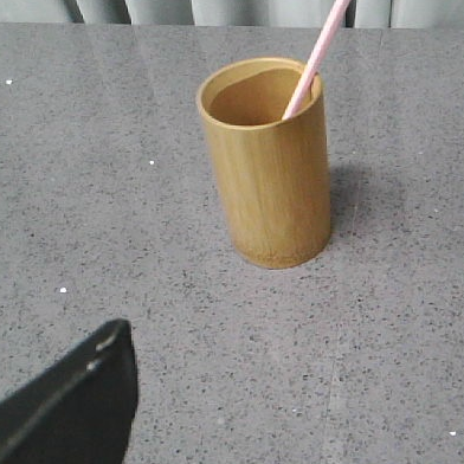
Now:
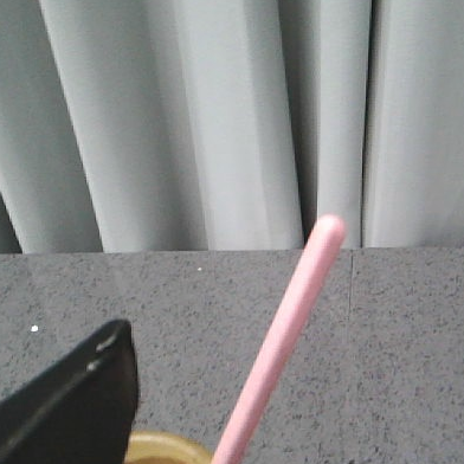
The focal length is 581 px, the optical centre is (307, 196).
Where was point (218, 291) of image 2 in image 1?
[283, 51]
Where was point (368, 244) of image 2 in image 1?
[394, 25]
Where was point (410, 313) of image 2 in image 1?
[419, 67]
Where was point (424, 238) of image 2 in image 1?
[437, 22]
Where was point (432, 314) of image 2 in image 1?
[435, 67]
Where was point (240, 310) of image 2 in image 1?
hidden
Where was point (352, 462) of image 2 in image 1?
[372, 138]
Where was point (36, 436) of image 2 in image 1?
on the gripper
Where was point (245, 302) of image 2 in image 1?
[303, 57]
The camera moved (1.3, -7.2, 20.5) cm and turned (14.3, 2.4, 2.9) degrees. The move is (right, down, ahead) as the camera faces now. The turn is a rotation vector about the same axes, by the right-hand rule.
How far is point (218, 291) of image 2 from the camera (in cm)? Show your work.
Same point in image 1: (283, 51)
Lens distortion: small
Without the rotation = (283, 51) rotated by (-14.3, -2.4, -2.9) degrees = (256, 201)
Parallax in y = 201 − 291 = -90 px
Pixels from centre = 201 − 196 = 5 px
Depth = (focal length × move down − pixels from centre × move ahead) ÷ parallax = (581 × (-7.2) − 5 × 20.5) ÷ (-90) = (-4183.2 − 102.5) ÷ (-90) = -4285.7 ÷ (-90) = 47.6 cm
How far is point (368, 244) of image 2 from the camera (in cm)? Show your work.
Same point in image 1: (394, 25)
Lens distortion: small
Without the rotation = (394, 25) rotated by (-14.3, -2.4, -2.9) degrees = (361, 172)
Parallax in y = 172 − 244 = -72 px
Pixels from centre = 172 − 196 = -24 px
Depth = (focal length × move down − pixels from centre × move ahead) ÷ parallax = (581 × (-7.2) − (-24) × 20.5) ÷ (-72) = (-4183.2 − (-492)) ÷ (-72) = -3691.2 ÷ (-72) = 51.3 cm
